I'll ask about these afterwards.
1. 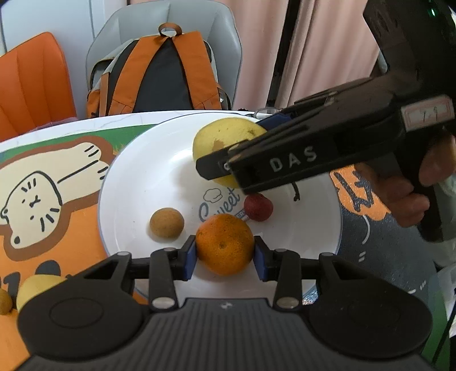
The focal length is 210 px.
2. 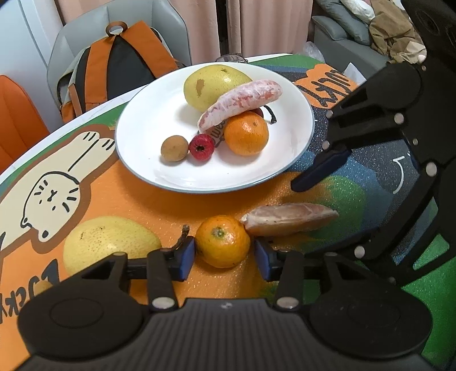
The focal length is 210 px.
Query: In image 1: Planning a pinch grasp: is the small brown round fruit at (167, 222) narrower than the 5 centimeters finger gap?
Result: yes
